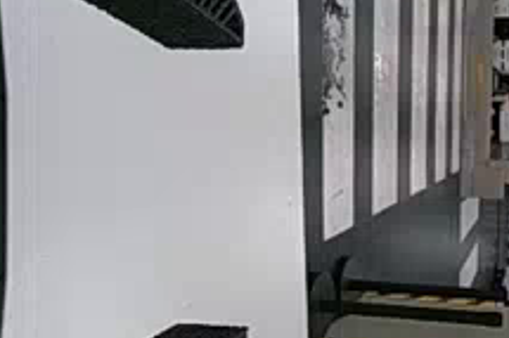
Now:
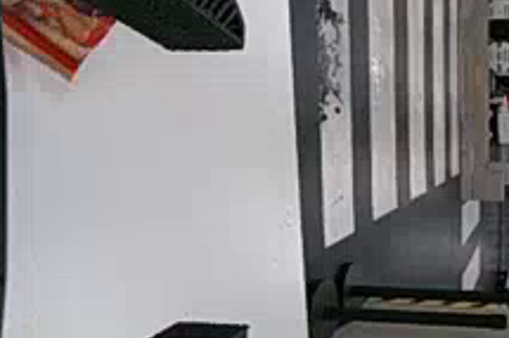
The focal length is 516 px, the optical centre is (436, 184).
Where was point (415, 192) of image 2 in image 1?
[415, 189]
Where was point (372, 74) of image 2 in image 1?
[376, 69]
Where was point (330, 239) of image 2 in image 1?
[329, 233]
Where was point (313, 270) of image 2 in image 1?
[312, 265]
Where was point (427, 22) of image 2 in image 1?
[432, 18]
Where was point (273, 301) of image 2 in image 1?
[274, 293]
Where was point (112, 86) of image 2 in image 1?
[125, 81]
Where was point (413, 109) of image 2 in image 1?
[415, 106]
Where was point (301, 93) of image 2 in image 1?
[305, 86]
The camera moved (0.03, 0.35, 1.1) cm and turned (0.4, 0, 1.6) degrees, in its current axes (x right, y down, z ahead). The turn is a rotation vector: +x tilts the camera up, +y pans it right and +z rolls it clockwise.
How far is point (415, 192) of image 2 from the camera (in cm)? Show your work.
In image 1: (415, 189)
Lens distortion: small
Corrected for the turn = (415, 189) rotated by (-0.4, 0, -1.6) degrees = (415, 193)
Disparity in y = 193 - 192 = 1 px, too small to triangulate
Depth ~ 428.4 cm
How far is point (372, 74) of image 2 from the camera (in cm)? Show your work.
In image 1: (376, 69)
Lens distortion: small
Corrected for the turn = (376, 69) rotated by (-0.4, 0, -1.6) degrees = (373, 74)
Disparity in x = 373 - 372 = 1 px, too small to triangulate
Depth ~ 318.7 cm
